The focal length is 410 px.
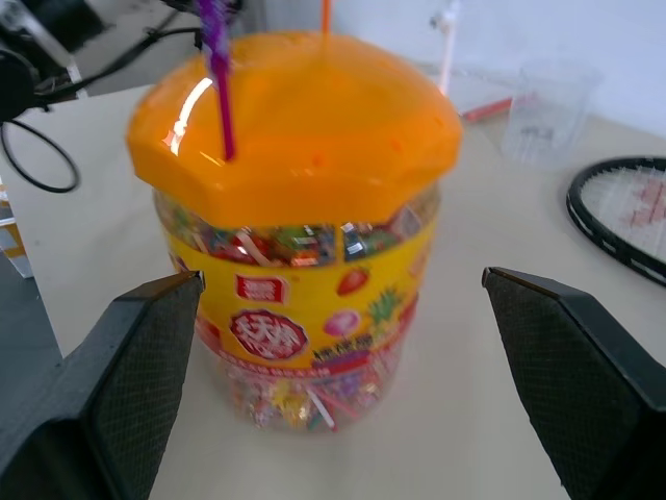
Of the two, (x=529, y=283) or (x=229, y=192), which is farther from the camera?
(x=229, y=192)

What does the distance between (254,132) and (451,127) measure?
82mm

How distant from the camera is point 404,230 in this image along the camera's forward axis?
0.542 ft

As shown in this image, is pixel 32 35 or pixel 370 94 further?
pixel 32 35

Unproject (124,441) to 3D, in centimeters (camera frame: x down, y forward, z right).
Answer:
(2.9, 6.1, -3.0)

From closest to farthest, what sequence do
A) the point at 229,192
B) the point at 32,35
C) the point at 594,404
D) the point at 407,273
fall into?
the point at 594,404, the point at 229,192, the point at 407,273, the point at 32,35

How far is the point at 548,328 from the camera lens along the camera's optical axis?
75 mm

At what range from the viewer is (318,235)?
0.494ft

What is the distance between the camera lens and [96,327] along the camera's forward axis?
0.222 feet

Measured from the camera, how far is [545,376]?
0.075 meters

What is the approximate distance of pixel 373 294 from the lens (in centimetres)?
17.4

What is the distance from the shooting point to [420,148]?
5.84 inches

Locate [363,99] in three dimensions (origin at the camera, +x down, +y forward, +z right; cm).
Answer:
(-5.4, 15.0, 1.4)

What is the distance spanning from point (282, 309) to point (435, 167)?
0.272 feet

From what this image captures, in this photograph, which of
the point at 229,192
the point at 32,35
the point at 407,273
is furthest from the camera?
the point at 32,35

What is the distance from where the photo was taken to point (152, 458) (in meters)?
0.070

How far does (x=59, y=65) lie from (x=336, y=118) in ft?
1.018

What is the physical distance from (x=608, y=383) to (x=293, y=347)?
137mm

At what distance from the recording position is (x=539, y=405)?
7.7 cm

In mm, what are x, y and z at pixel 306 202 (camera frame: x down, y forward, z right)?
(-15, 138, -7)

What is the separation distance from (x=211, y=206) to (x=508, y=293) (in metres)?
0.094

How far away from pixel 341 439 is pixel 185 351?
195 millimetres

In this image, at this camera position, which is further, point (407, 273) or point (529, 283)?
point (407, 273)
